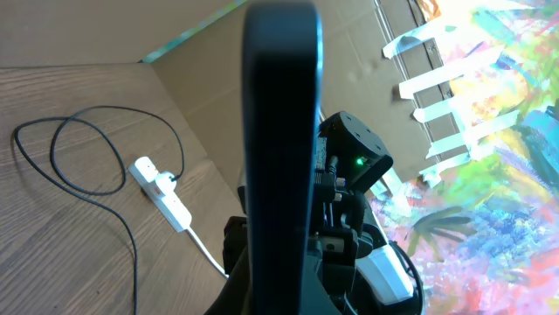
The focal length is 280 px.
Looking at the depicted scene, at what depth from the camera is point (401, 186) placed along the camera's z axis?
1.10 metres

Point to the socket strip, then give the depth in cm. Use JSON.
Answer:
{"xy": [166, 197], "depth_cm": 70.0}

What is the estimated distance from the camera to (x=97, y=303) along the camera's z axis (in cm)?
46.1

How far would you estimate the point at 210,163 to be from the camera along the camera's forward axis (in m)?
1.06

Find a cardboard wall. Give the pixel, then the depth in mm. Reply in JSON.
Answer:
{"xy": [214, 74], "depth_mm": 996}

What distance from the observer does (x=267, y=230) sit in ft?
0.18

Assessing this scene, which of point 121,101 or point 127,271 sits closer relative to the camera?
point 127,271

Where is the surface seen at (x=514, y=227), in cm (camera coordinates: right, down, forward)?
(92.9, 27.4, 111.6)

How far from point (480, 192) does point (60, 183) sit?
1.30 metres

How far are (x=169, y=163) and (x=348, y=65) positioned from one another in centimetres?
65.0

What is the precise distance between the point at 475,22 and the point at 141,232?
112.6cm

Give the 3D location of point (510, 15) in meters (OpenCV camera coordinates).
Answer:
(0.721, -0.446, 0.880)

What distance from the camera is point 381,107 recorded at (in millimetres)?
993

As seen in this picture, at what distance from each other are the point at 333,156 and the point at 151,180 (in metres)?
0.55

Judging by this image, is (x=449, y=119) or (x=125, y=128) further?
(x=449, y=119)

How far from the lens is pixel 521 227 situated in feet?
3.65

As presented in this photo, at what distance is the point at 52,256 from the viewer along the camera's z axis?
1.418 feet

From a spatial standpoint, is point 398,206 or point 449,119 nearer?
point 449,119

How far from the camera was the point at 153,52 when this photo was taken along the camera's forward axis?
3.014 feet

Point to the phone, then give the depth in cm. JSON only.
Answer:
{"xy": [279, 131], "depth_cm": 4.7}
